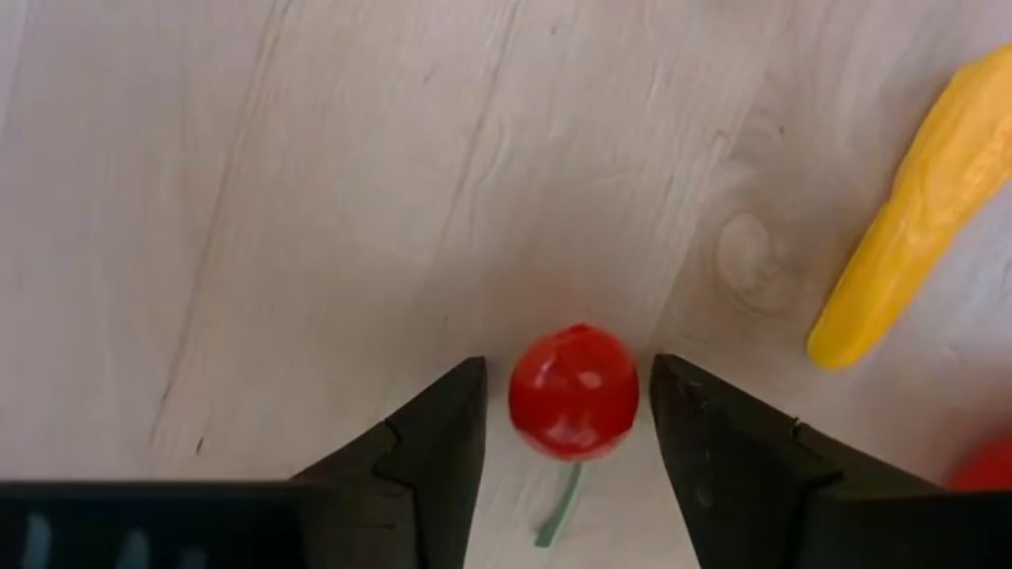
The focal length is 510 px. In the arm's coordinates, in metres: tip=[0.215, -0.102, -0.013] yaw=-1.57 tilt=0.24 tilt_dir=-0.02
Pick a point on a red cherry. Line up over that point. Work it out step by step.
Red cherry: at (574, 391)
Going straight down, the gripper lands at: (558, 378)
Offset right in the image: about 0.001 m
Offset up in the image: about 0.004 m
Image right, in the arm's axes = (cos(yaw), sin(yaw)) = (cos(-1.57), sin(-1.57)) = (0.001, -1.000)
Image up, in the arm's axes = (-sin(yaw), cos(yaw)) = (1.000, 0.001)
Move = offset right * image right + offset up * image up = 0.001 * (0.001, -1.000) + 0.004 * (1.000, 0.001) = (0.004, -0.001) m
Target = tip + move = (0.215, -0.102) + (0.004, -0.001) = (0.219, -0.103) m
Distance to move = sqrt(0.004^2 + (-0.001)^2) = 0.004 m
Lined up before the move (within 0.02 m)? 0.004 < 0.02, so yes
